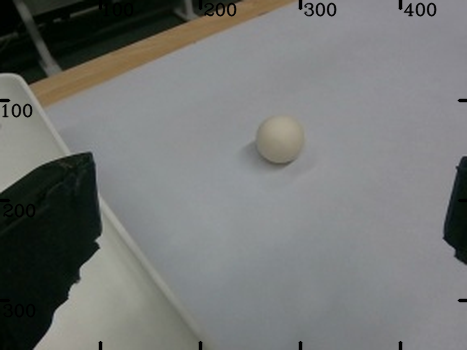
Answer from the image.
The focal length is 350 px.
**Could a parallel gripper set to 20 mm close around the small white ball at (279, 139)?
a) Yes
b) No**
b) No

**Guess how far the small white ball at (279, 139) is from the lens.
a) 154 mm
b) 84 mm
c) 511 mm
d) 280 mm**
d) 280 mm

